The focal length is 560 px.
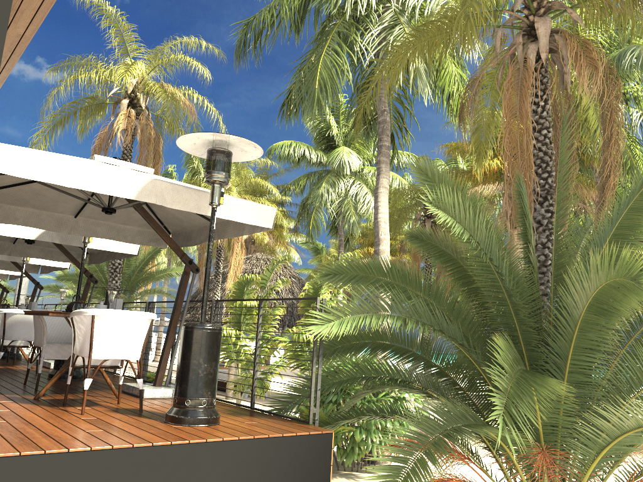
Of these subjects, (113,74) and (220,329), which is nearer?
(220,329)

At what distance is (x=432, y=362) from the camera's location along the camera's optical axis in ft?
19.5

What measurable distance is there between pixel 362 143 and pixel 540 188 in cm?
2298

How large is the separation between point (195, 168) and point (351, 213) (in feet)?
48.0

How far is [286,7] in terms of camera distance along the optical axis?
1344 cm

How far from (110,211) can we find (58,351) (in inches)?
58.1

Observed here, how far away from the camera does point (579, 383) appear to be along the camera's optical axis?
513 cm

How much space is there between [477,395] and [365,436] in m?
5.73

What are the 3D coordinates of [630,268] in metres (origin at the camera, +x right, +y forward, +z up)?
(1.90, 3.42, -0.23)

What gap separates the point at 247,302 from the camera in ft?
43.0

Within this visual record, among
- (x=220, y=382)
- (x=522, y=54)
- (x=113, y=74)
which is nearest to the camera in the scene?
(x=522, y=54)

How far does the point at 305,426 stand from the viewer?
14.0 ft

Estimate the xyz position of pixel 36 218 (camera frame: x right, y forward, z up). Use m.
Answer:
(-3.17, 6.21, 0.13)

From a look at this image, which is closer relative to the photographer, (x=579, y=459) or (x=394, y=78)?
(x=579, y=459)

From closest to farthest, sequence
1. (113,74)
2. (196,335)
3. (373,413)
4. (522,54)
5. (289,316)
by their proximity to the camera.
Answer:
(196,335)
(373,413)
(522,54)
(113,74)
(289,316)

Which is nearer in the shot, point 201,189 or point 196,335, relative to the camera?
point 196,335

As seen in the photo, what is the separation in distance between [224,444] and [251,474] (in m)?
0.30

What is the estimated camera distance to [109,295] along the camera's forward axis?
513 cm

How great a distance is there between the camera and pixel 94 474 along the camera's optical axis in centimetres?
306

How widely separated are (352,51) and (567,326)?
40.9 ft

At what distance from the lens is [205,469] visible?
3.47m

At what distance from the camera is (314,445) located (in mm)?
4016

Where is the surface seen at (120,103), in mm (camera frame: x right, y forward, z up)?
(-6822, 18931, 4304)
